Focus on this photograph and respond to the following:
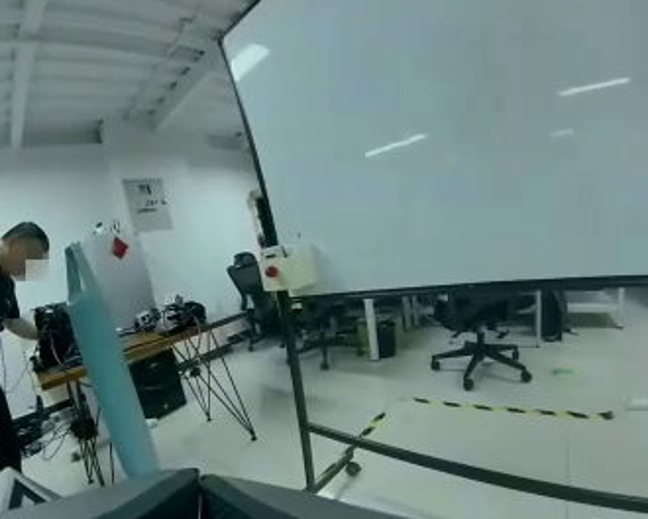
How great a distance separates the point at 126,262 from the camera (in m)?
2.065

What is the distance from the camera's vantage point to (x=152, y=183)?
9.225 feet

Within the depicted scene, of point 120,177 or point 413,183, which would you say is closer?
point 413,183

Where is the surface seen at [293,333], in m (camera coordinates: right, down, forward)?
(-0.085, 0.221, 0.900)

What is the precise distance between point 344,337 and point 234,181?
240.6cm

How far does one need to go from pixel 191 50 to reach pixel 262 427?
300.2 centimetres

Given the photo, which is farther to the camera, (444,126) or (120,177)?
(120,177)

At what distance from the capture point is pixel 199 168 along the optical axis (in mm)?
3408

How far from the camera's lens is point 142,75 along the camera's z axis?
224.4 centimetres

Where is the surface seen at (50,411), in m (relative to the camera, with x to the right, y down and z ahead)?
(-2.263, 1.264, 1.563)

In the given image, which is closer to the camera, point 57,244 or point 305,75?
point 305,75

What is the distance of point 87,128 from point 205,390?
297.0cm

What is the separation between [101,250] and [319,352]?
2.173 m

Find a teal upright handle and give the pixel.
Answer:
(105, 358)

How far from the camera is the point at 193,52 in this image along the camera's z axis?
2.273 metres

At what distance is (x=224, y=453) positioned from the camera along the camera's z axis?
130.8 centimetres

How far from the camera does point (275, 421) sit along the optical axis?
64.58 inches

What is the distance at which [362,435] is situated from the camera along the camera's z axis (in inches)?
56.13
